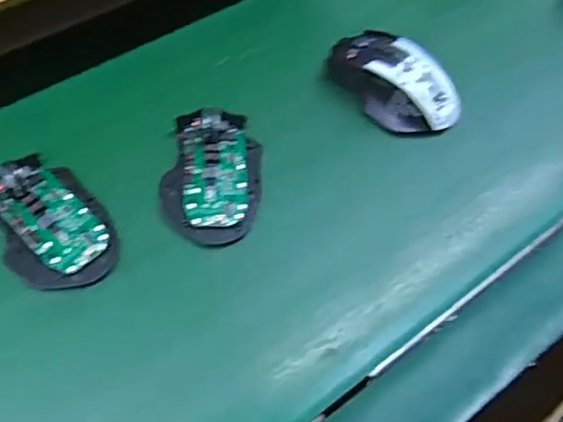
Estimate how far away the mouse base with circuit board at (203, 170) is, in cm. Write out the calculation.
Edges: (211, 108), (211, 249)
True size ≈ 10.6 cm
Size in pixels = 249 - 108 = 141 px
Focal length ≈ 600 px
Depth = focal length · true size / size in pixels = 600 · 10.6 / 141 = 45.1 cm
